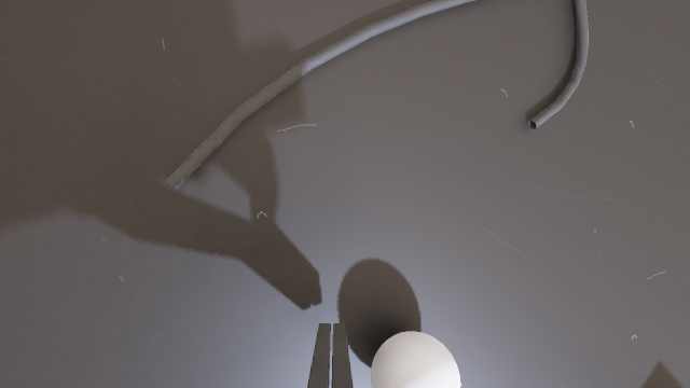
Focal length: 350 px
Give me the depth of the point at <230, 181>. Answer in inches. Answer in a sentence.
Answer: The scene depth at the point at <230, 181> is 4.7 inches.
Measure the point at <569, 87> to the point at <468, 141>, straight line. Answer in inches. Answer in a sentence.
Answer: A string stretched from the point at <569, 87> to the point at <468, 141> would measure 2.0 inches.
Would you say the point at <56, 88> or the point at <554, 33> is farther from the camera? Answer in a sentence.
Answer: Out of the point at <56, 88> and the point at <554, 33>, the one further from the camera is the point at <554, 33>.
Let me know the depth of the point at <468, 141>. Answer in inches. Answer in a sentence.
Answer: The point at <468, 141> appears at a camera distance of 5.6 inches.
